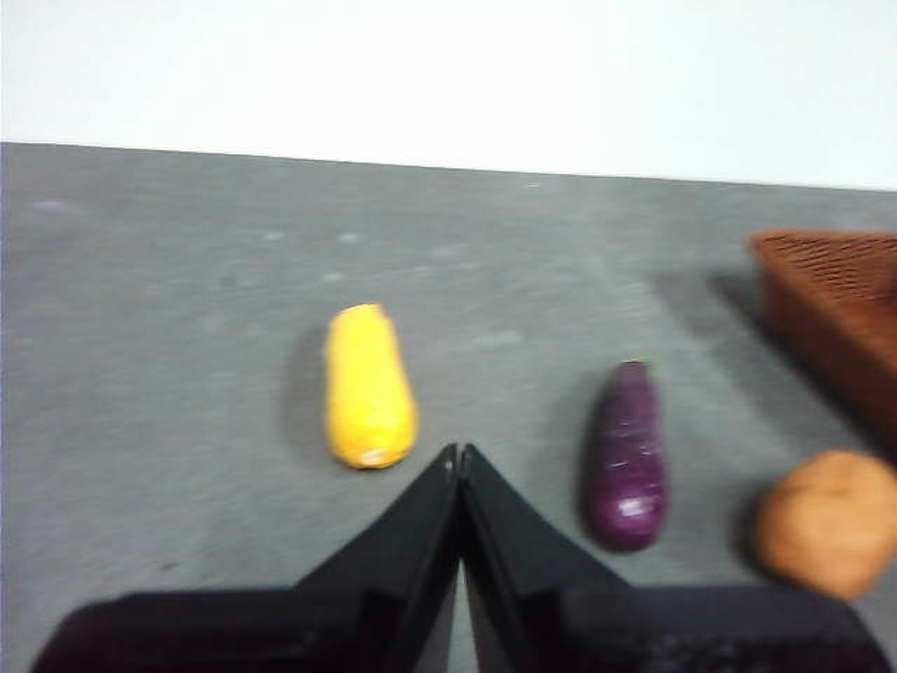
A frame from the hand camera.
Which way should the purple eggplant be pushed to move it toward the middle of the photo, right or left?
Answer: left
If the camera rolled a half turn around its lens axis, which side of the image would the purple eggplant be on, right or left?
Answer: left
